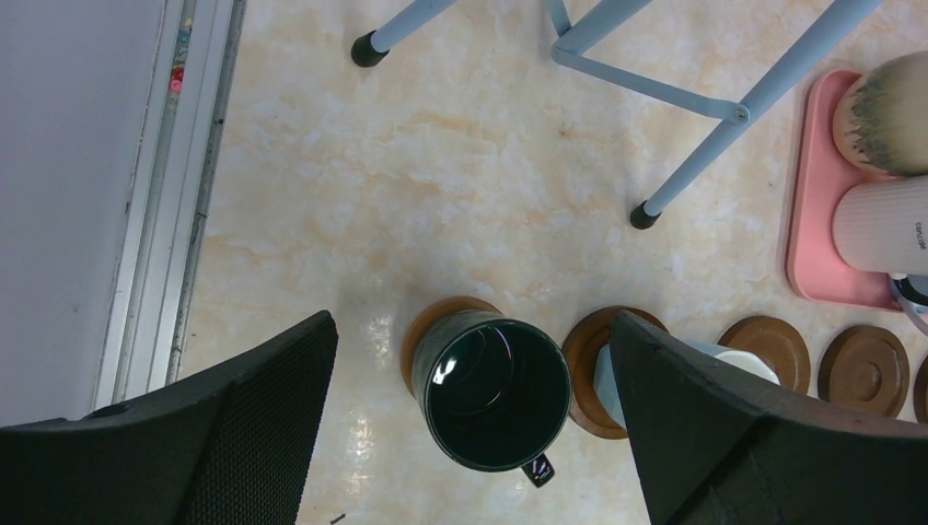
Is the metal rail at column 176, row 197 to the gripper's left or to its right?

That's left.

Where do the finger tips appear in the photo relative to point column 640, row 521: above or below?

In the photo, the finger tips are above point column 640, row 521.

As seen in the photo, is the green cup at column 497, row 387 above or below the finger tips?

In the photo, the green cup at column 497, row 387 is below the finger tips.

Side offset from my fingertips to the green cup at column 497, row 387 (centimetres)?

Approximately 1.9cm right.

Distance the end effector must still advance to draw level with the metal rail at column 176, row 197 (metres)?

Around 0.151m to go.

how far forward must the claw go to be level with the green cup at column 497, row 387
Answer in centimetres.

Around 7.5cm forward.

